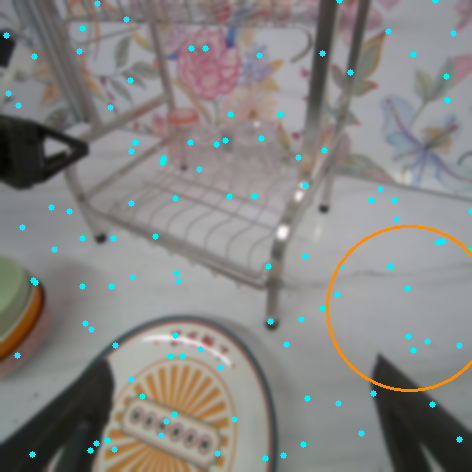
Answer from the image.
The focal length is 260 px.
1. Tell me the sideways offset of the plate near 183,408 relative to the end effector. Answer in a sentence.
Measured sideways from the fingers, the position of the plate near 183,408 is 2.1 in to the left.
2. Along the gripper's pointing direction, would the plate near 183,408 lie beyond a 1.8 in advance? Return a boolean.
true
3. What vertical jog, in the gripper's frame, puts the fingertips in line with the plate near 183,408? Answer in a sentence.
The up/down offset of the plate near 183,408 from the tool axis, in the end effector's frame, is 7.1 in down.
